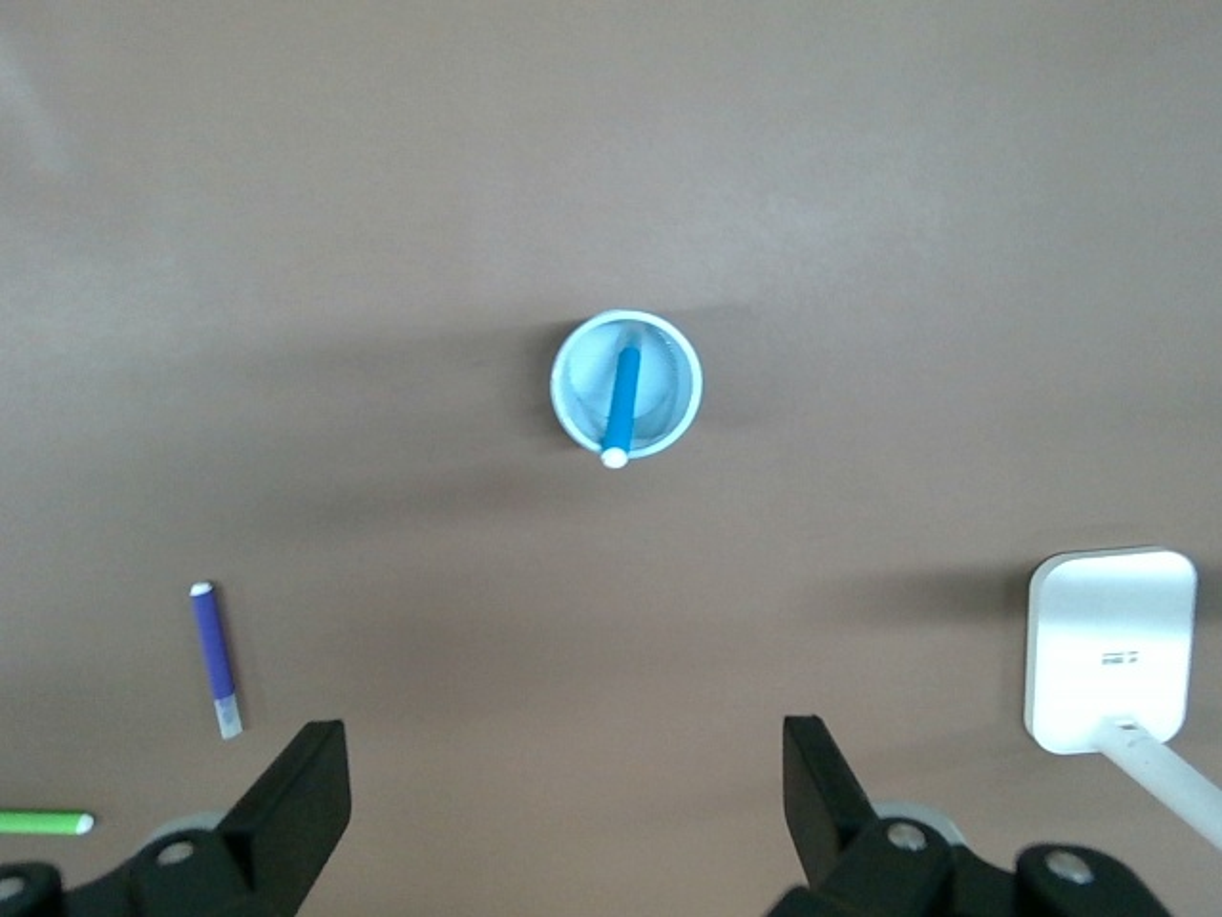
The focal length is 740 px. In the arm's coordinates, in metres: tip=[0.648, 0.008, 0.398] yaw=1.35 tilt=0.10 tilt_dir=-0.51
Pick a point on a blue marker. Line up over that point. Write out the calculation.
Blue marker: pixel (619, 405)
Spot straight below the gripper: (606, 460)
Gap right in the image: about 0.008 m
Gap up in the image: about 0.029 m
Image right, in the arm's axes = (cos(yaw), sin(yaw)) = (cos(1.35), sin(1.35)) = (0.219, 0.976)
Image up, in the arm's axes = (-sin(yaw), cos(yaw)) = (-0.976, 0.219)
Move = gap right * image right + gap up * image up = 0.008 * (0.219, 0.976) + 0.029 * (-0.976, 0.219) = (-0.027, 0.014) m
New position = tip + move = (0.648, 0.008) + (-0.027, 0.014) = (0.621, 0.022) m
Distance to move = sqrt((-0.027)^2 + 0.014^2) = 0.030 m
Lined up before moving (within 0.02 m)? 0.030 >= 0.02, so no
